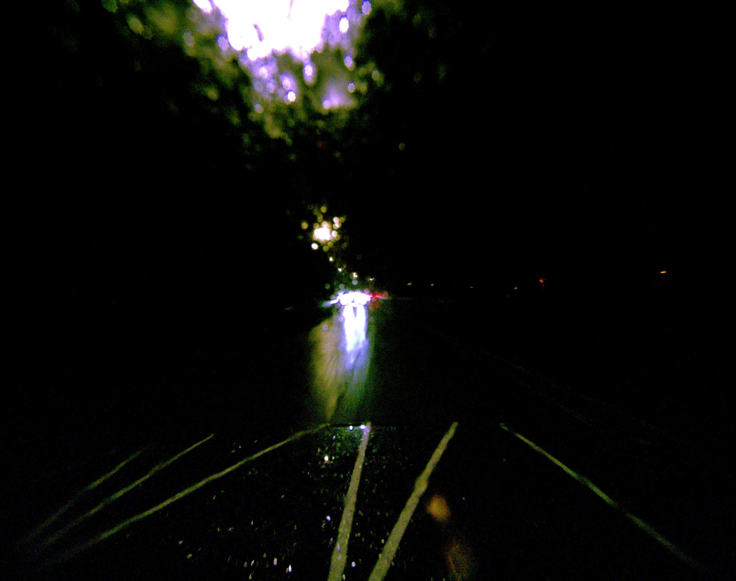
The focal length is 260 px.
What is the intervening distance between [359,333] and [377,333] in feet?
2.44

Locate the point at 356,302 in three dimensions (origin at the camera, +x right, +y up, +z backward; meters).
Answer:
(-1.69, -1.18, -32.81)

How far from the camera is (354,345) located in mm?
8190

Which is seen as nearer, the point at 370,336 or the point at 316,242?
the point at 370,336

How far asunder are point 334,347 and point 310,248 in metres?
6.83

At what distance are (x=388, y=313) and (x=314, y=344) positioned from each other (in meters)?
10.8

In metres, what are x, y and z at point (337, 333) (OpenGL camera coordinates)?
(-1.33, -1.66, -10.70)

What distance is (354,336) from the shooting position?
953 centimetres

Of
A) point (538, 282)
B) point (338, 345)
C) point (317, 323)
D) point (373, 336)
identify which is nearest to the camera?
point (338, 345)

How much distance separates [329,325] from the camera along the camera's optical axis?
13.3 m

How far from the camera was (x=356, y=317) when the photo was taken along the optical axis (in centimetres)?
1694

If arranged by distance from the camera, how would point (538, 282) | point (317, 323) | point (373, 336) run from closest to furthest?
1. point (373, 336)
2. point (317, 323)
3. point (538, 282)

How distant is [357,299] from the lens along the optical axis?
1291 inches

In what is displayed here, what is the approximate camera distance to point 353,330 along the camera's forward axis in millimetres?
11327

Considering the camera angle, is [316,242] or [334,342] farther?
[316,242]

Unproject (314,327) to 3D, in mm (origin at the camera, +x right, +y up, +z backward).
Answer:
(-2587, -1592, -12178)

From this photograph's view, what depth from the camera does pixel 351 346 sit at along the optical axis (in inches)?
319

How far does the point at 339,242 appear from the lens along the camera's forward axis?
36.8 m

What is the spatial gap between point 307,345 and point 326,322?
6014mm

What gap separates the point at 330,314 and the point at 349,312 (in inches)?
108

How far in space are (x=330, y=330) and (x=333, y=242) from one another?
2648 cm

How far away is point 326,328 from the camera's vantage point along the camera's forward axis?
12168mm
